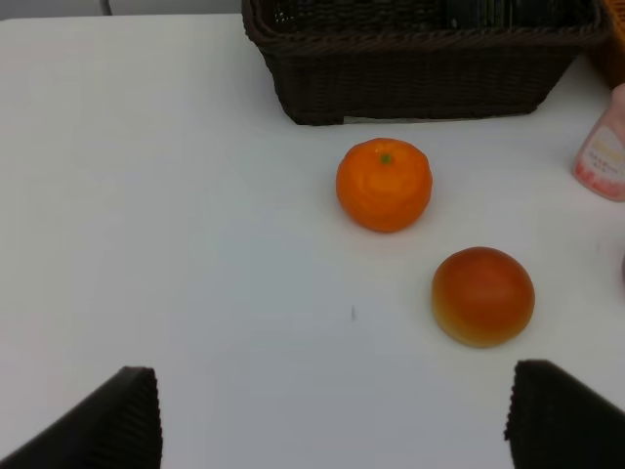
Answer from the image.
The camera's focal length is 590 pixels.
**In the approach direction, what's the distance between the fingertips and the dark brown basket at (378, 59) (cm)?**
35.6 centimeters

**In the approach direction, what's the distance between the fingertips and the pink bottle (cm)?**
32.3 centimeters

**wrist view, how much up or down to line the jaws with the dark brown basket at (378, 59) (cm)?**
2.5 centimeters up

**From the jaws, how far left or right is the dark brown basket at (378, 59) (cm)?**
4.4 centimeters to the right

